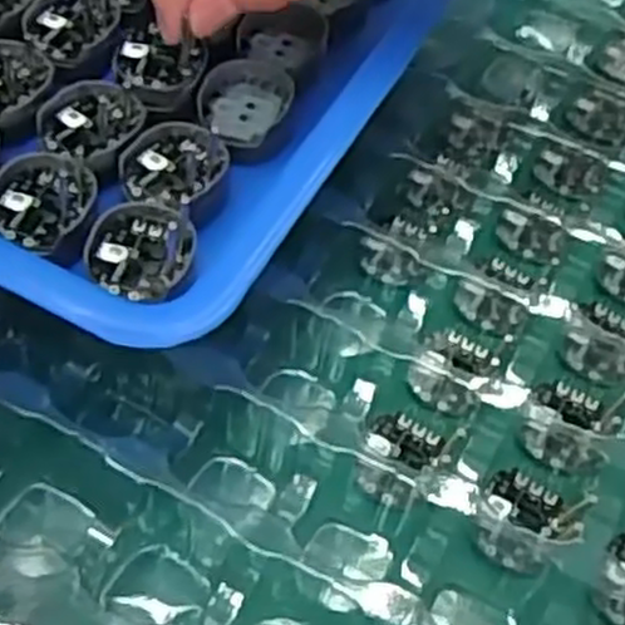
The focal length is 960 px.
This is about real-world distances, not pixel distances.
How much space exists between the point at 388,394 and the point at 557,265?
70mm

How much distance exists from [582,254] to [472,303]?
0.134 feet

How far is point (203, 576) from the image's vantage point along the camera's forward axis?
21.8cm

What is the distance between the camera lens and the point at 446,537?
0.23m

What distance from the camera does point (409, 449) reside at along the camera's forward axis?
242 millimetres

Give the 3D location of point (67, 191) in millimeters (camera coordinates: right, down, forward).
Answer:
(-62, -30, 239)

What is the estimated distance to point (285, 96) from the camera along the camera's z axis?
0.883 feet

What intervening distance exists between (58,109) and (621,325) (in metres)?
0.17

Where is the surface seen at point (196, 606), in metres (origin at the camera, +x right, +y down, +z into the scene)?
(-0.026, 0.066, 0.214)

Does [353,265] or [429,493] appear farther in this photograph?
[353,265]

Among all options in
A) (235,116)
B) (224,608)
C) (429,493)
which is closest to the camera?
(224,608)

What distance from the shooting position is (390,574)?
0.733ft

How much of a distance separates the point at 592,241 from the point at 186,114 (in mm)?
126

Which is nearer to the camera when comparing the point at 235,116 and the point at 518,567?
the point at 518,567

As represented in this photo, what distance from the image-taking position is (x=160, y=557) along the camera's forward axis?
0.725ft

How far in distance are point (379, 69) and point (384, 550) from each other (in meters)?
0.13

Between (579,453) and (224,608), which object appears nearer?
(224,608)

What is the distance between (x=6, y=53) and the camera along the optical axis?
10.38 inches

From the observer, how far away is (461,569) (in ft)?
0.74

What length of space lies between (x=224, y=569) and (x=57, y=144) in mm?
116

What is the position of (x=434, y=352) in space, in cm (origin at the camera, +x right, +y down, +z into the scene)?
(3.3, 1.1, 26.1)

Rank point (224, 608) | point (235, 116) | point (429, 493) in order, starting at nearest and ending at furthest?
point (224, 608)
point (429, 493)
point (235, 116)

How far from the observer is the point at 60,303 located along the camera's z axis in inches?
8.19
